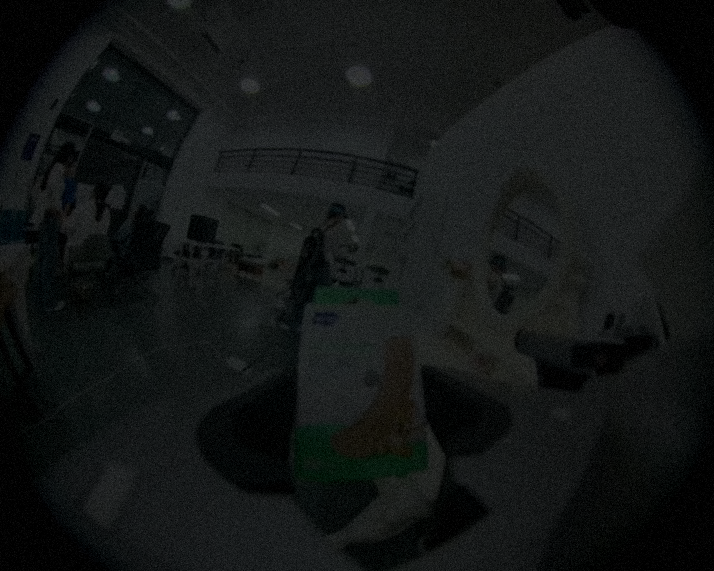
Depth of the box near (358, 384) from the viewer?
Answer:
About 0.10 meters
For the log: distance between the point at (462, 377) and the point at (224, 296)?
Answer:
About 3.11 meters
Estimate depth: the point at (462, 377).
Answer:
About 0.08 meters
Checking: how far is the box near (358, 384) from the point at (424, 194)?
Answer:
About 1.76 meters
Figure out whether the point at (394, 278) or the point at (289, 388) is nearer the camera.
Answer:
The point at (289, 388)
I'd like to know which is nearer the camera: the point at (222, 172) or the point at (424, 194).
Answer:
The point at (424, 194)
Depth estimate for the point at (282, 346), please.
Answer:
About 1.53 meters
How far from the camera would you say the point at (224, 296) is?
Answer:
About 2.28 meters
